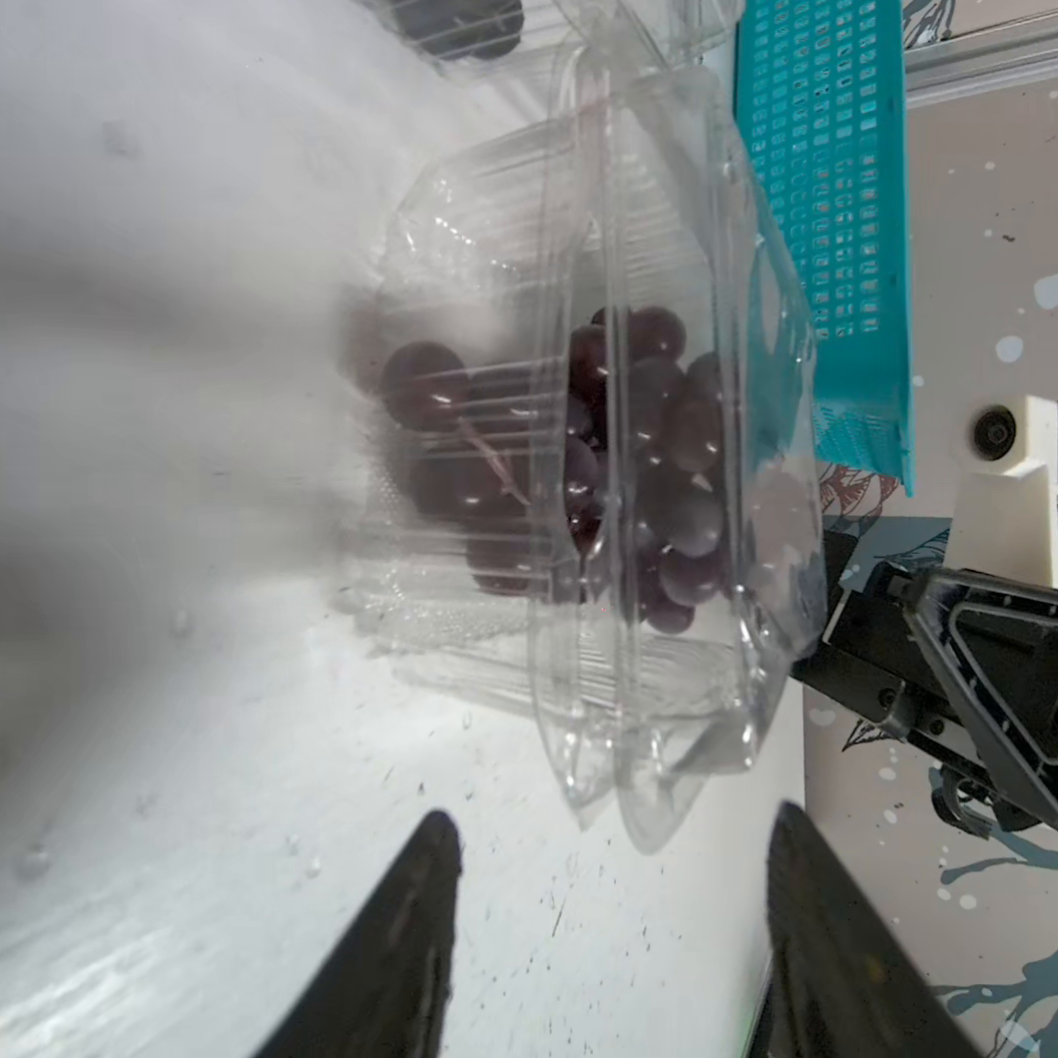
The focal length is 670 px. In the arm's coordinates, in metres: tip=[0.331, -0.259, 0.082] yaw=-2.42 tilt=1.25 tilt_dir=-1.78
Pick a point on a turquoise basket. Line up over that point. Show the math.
Turquoise basket: pixel (816, 55)
Spot straight below the gripper: (267, 773)
Gap right in the picture ≈ 0.312 m
Gap up in the picture ≈ 0.322 m
Picture right, in the arm's axes = (cos(yaw), sin(yaw)) = (cos(-2.42), sin(-2.42)) = (-0.751, -0.661)
Picture up, in the arm's axes = (-sin(yaw), cos(yaw)) = (0.661, -0.751)
Move = gap right · picture right + gap up · picture up = 0.312 · (-0.751, -0.661) + 0.322 · (0.661, -0.751) = (-0.021, -0.448) m
Target = tip + move = (0.331, -0.259) + (-0.021, -0.448) = (0.310, -0.707) m
Distance to move = √((-0.021)² + (-0.448)²) = 0.448 m
Lined up already (within 0.02 m)? 0.448 ≥ 0.02, so no
